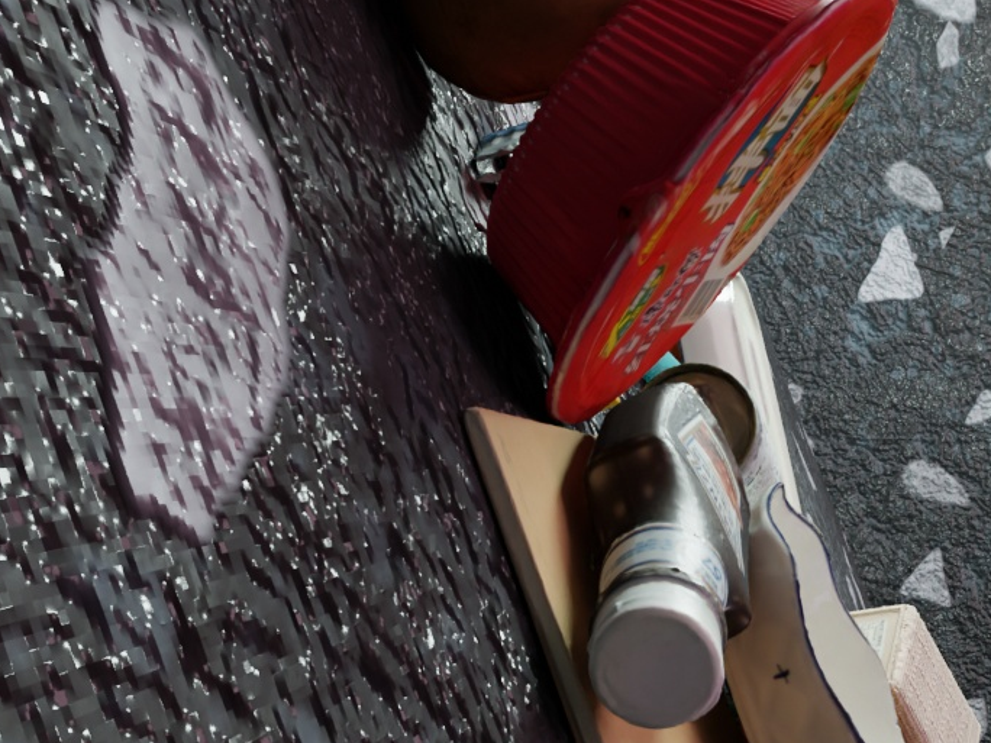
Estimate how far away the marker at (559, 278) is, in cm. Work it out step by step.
Edge pixels: (569, 140), (559, 422)
Actual size across the line of sight ≈ 11.8 cm
Size in pixels = √((569 − 559)² + (422 − 140)²) = 282 px
Focal length ≈ 1330 px
Depth = focal length × actual size / size in pixels = 1330 × 11.8 / 282 = 55.7 cm
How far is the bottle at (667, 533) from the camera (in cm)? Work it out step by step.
Edge pixels: (669, 380), (667, 728)
Actual size across the line of sight ≈ 11.5 cm
Size in pixels = √((669 − 667)² + (728 − 380)²) = 348 px
Depth = focal length × actual size / size in pixels = 1330 × 11.5 / 348 = 44.0 cm
